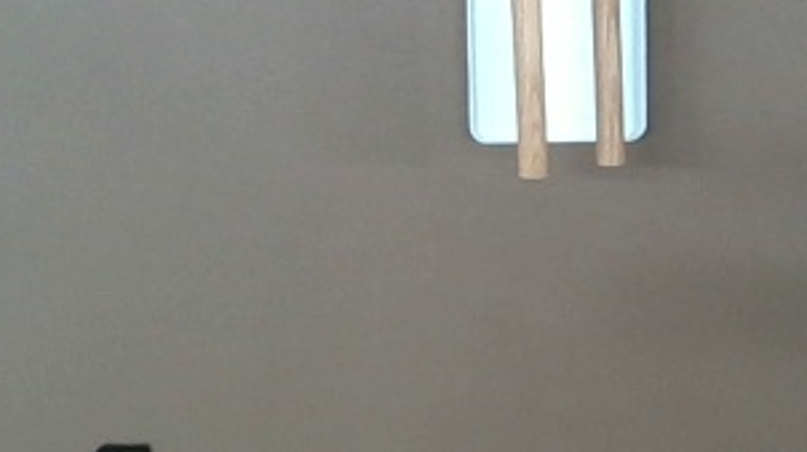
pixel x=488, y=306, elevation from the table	0 inches.
